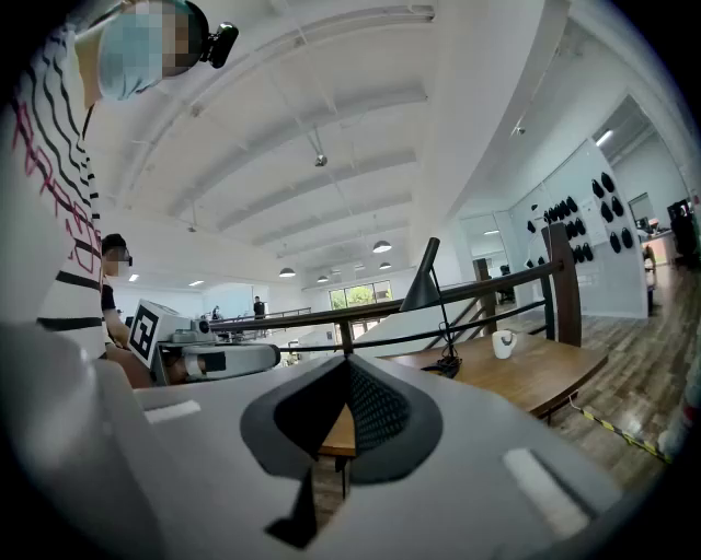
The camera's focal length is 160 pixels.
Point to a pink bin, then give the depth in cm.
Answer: not in the image
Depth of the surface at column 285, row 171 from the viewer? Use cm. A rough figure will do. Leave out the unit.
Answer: 308
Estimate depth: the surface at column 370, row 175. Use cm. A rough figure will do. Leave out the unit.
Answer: 361
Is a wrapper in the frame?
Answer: no
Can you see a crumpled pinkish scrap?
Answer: no
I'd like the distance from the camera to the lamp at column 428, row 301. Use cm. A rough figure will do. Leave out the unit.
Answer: 56
